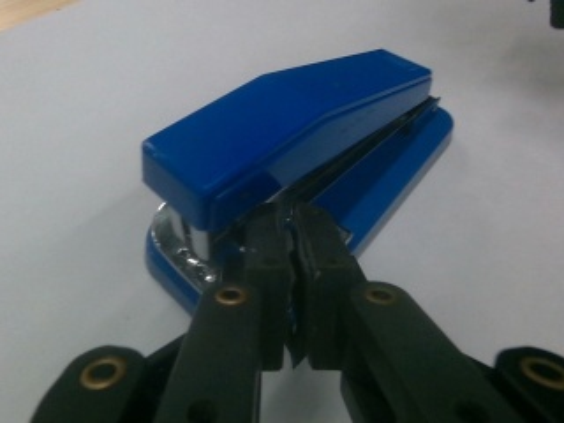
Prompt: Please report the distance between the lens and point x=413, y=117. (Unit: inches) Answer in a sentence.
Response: The z-distance from the camera to point x=413, y=117 is 6.1 in.

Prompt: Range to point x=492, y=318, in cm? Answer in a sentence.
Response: The depth of point x=492, y=318 is 12.8 cm.

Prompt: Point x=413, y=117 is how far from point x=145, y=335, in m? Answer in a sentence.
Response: In the real scene, point x=145, y=335 and point x=413, y=117 are separated by 0.127 m, point to point.

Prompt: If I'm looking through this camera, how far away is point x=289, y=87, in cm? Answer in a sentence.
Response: The camera is separated from point x=289, y=87 by 8.9 cm.

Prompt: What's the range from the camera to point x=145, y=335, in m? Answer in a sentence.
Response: In camera coordinates, point x=145, y=335 has a depth of 0.115 m.

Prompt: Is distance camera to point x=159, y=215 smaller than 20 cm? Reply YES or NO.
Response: YES.

